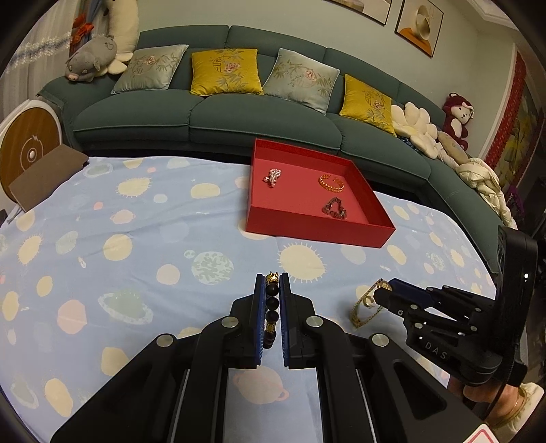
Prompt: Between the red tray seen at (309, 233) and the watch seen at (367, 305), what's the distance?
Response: 13.2 centimetres

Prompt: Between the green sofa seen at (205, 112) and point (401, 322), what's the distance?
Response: 95.6 centimetres

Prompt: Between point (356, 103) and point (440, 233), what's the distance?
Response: 105.9 centimetres

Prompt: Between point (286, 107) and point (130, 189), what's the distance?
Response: 89.5 centimetres

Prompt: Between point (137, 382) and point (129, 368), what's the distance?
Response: 0.6 centimetres

